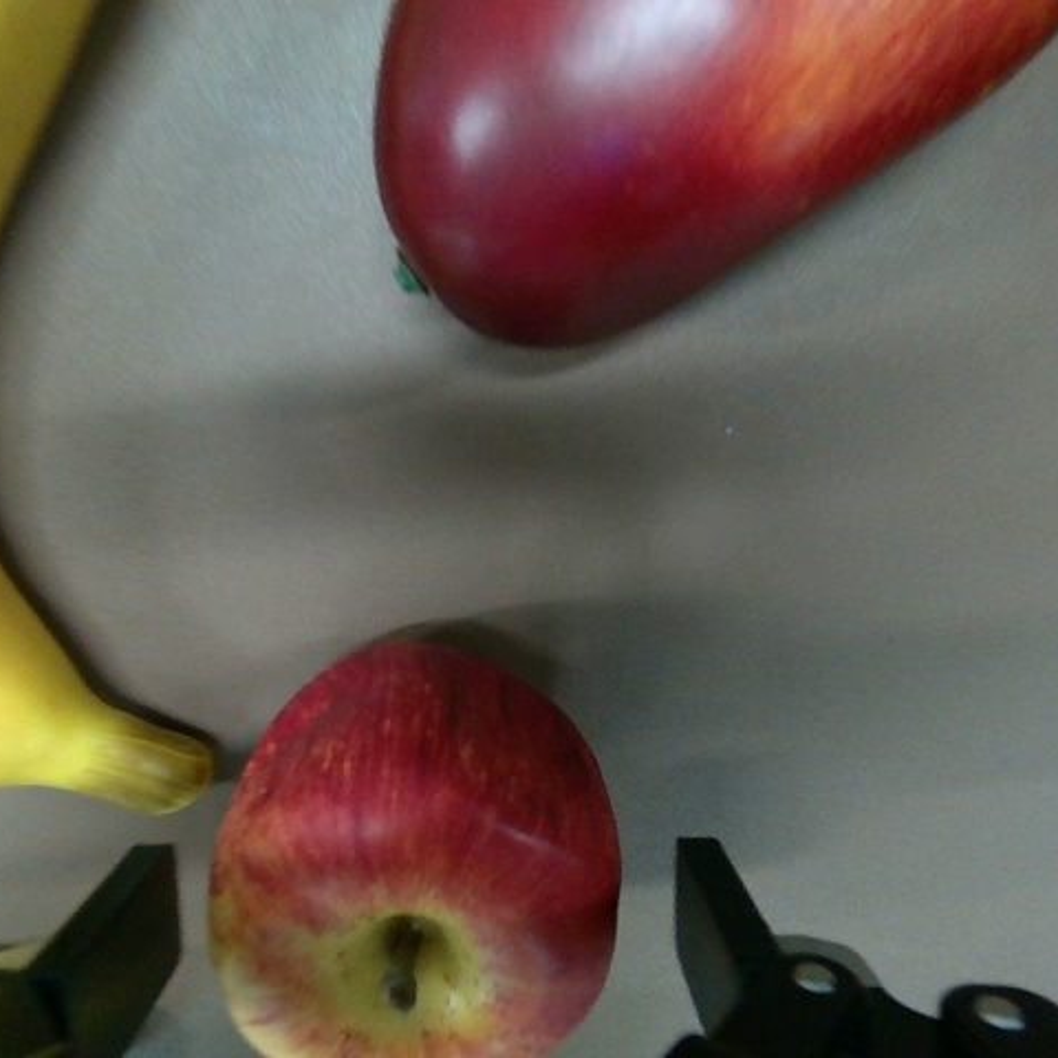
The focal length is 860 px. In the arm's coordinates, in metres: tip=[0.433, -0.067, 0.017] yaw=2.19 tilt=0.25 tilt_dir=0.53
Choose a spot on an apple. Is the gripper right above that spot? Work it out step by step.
Apple: pixel (417, 871)
Going straight down, the gripper lands at: (431, 861)
Offset right in the image: about 0.002 m
Offset up in the image: about 0.027 m
Image right, in the arm's axes = (cos(yaw), sin(yaw)) = (cos(2.19), sin(2.19)) = (-0.580, 0.814)
Image up, in the arm's axes = (-sin(yaw), cos(yaw)) = (-0.814, -0.580)
Move = offset right * image right + offset up * image up = 0.002 * (-0.580, 0.814) + 0.027 * (-0.814, -0.580) = (-0.023, -0.014) m
Goal = tip + move = (0.433, -0.067) + (-0.023, -0.014) = (0.410, -0.081) m
Distance to move = sqrt((-0.023)^2 + (-0.014)^2) = 0.027 m
Lined up (within 0.02 m)? 0.027 >= 0.02, so no
